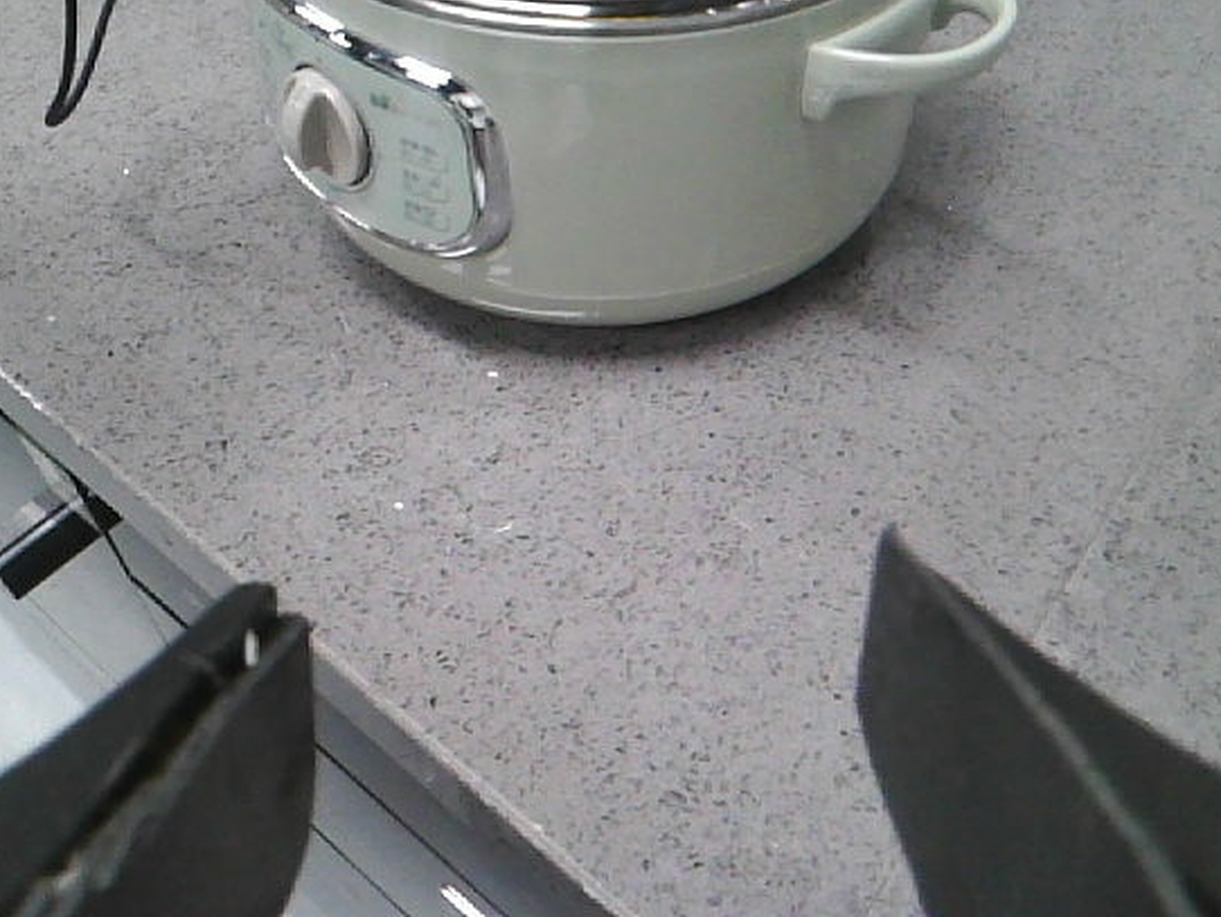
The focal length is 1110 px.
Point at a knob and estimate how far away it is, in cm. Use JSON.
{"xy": [323, 129], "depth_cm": 35.4}
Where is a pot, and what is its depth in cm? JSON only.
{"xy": [638, 134], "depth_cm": 32.5}
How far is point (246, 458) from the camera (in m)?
0.374
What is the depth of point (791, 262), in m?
0.385
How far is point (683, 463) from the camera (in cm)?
37.1
